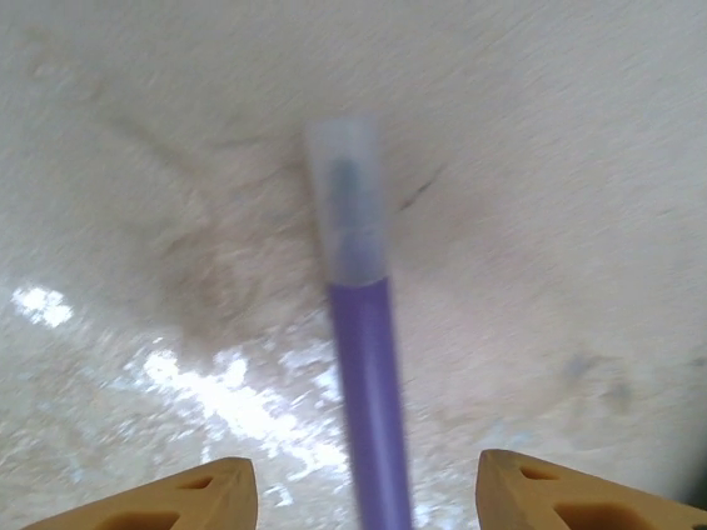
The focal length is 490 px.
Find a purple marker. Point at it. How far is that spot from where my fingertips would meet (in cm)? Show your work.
Where the fingertips would meet: pixel (361, 474), depth ~ 9.4 cm
Purple marker: pixel (369, 411), depth ~ 12.5 cm
Forward = object depth - fingertip depth = 12.5 - 9.4 = 3.1 cm
Right of the fingertips ~ 0.2 cm
Down from the fingertips ~ -0.5 cm
Distance = sqrt(forward**2 + right**2 + down**2) = sqrt(3.1**2 + 0.2**2 + (-0.5)**2) = 3.1 cm
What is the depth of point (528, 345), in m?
0.138
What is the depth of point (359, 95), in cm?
10.9
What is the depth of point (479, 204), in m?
0.122
